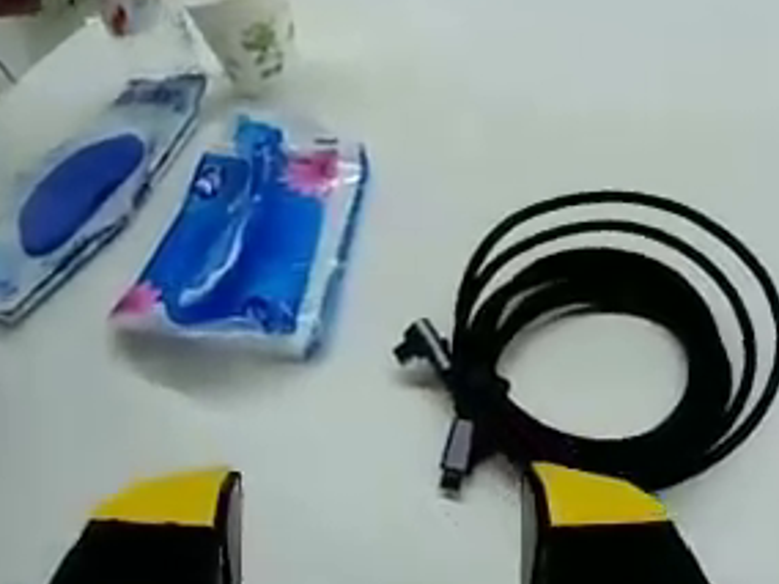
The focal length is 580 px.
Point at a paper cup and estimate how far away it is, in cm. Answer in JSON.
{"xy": [242, 17], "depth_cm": 35.2}
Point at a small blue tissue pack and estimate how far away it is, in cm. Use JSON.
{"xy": [242, 272], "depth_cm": 25.0}
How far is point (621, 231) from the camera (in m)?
0.212
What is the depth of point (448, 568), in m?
0.155
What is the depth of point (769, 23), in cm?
32.1
